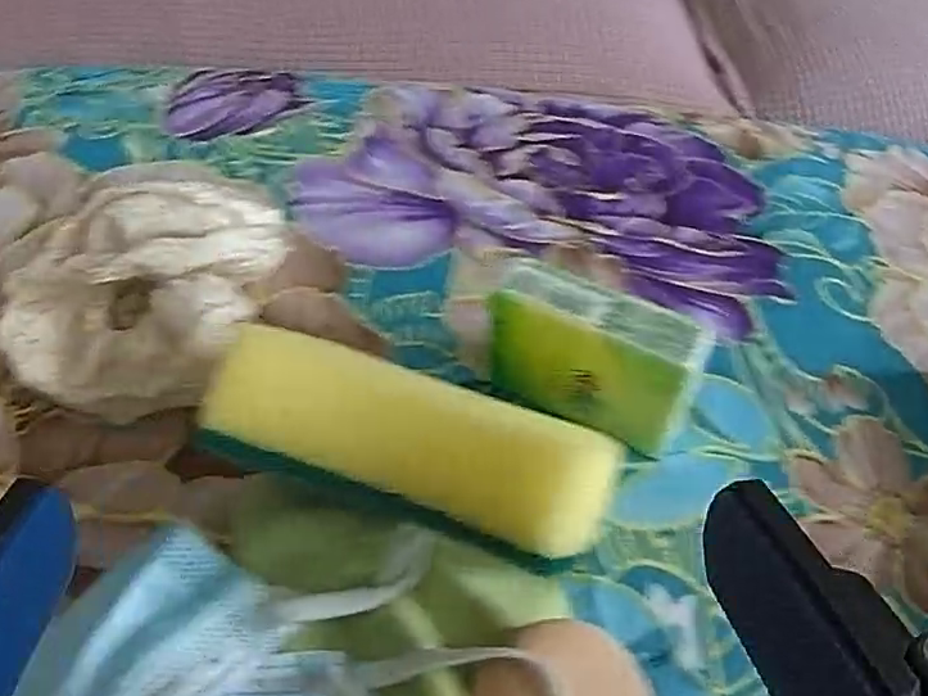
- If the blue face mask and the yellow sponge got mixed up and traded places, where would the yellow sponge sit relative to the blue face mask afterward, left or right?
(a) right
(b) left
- b
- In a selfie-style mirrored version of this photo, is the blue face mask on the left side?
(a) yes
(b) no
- b
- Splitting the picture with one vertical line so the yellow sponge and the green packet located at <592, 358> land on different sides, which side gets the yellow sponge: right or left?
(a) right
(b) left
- b
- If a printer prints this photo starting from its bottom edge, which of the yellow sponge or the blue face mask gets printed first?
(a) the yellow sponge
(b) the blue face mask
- b
